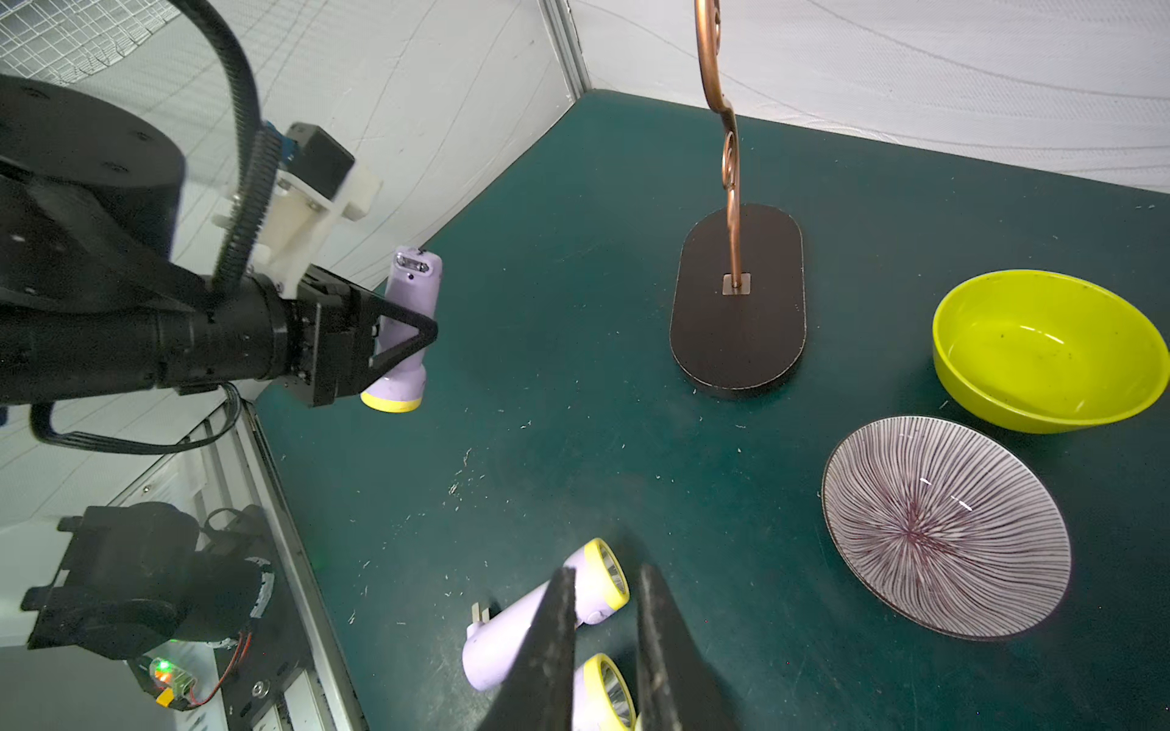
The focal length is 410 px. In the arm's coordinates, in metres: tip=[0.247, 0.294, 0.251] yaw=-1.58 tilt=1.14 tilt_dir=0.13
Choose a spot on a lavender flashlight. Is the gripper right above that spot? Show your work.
Lavender flashlight: at (392, 394)
Going straight down, the gripper lands at: (701, 660)
Gap right in the image ≈ -0.188 m
Gap up in the image ≈ 0.143 m
Image right, in the arm's axes = (cos(yaw), sin(yaw)) = (cos(-1.58), sin(-1.58)) = (-0.009, -1.000)
Image up, in the arm's axes = (-sin(yaw), cos(yaw)) = (1.000, -0.009)
Move = gap right · image right + gap up · image up = -0.188 · (-0.009, -1.000) + 0.143 · (1.000, -0.009) = (0.145, 0.187) m
Target = tip + move = (0.247, 0.294) + (0.145, 0.187) = (0.392, 0.481) m
Length of the move = √(0.145² + 0.187²) = 0.237 m
Lined up (within 0.02 m)? 0.237 ≥ 0.02, so no
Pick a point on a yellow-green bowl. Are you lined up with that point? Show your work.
Yellow-green bowl: at (1050, 356)
Going straight down, the gripper lands at: (701, 660)
Gap right in the image ≈ 0.282 m
Gap up in the image ≈ 0.172 m
Image right, in the arm's axes = (cos(yaw), sin(yaw)) = (cos(-1.58), sin(-1.58)) = (-0.009, -1.000)
Image up, in the arm's axes = (-sin(yaw), cos(yaw)) = (1.000, -0.009)
Move = gap right · image right + gap up · image up = 0.282 · (-0.009, -1.000) + 0.172 · (1.000, -0.009) = (0.169, -0.284) m
Target = tip + move = (0.247, 0.294) + (0.169, -0.284) = (0.416, 0.010) m
Length of the move = √(0.169² + (-0.284)²) = 0.330 m
Lined up (within 0.02 m)? 0.330 ≥ 0.02, so no
